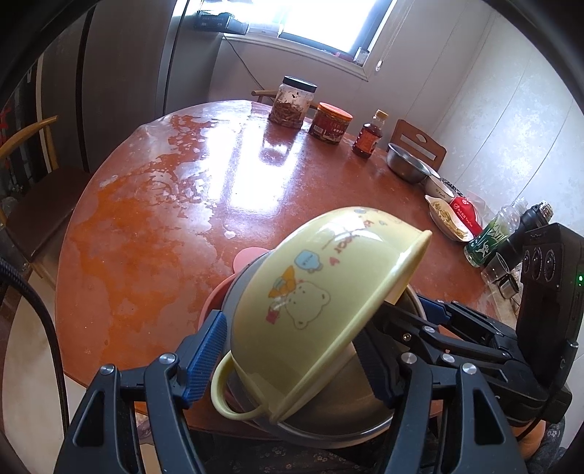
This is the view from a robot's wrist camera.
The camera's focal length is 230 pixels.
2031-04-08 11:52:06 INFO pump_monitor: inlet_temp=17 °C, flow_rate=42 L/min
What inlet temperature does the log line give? 17 °C
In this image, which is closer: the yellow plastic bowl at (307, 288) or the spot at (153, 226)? The yellow plastic bowl
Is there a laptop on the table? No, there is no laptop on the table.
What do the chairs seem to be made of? Wood.
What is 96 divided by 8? 12
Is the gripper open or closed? It's open.
